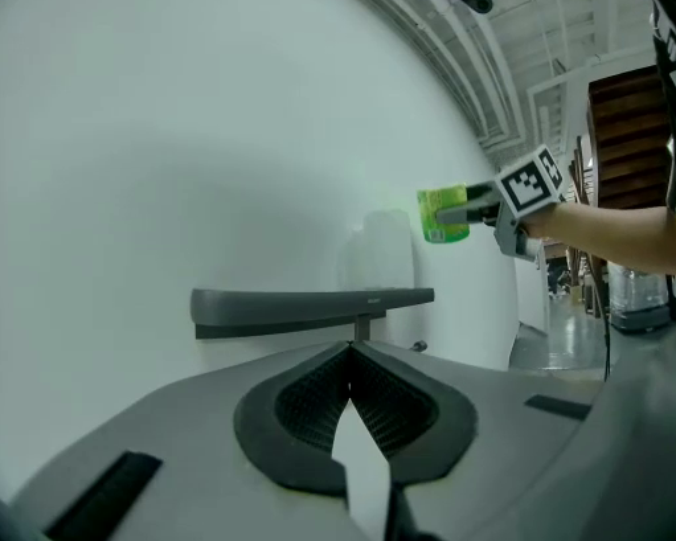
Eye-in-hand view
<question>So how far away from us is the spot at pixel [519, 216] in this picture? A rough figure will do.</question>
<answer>The spot at pixel [519, 216] sits 20 centimetres from the camera.</answer>
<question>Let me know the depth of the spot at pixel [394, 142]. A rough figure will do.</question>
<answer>The spot at pixel [394, 142] appears at a camera distance of 43 centimetres.</answer>
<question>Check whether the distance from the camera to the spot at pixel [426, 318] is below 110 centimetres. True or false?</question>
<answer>True</answer>
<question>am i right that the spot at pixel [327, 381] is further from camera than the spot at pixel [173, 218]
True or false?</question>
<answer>False</answer>
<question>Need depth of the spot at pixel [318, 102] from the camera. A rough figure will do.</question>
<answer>Along the camera's viewing axis, the spot at pixel [318, 102] is 28 centimetres out.</answer>
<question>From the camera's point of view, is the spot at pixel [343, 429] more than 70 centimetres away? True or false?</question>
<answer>False</answer>
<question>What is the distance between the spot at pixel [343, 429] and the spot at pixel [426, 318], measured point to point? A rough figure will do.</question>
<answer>The 3D distance between the spot at pixel [343, 429] and the spot at pixel [426, 318] comes to 29 centimetres.</answer>
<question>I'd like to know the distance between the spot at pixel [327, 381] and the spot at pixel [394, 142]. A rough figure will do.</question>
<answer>The real-world distance between the spot at pixel [327, 381] and the spot at pixel [394, 142] is approximately 52 centimetres.</answer>
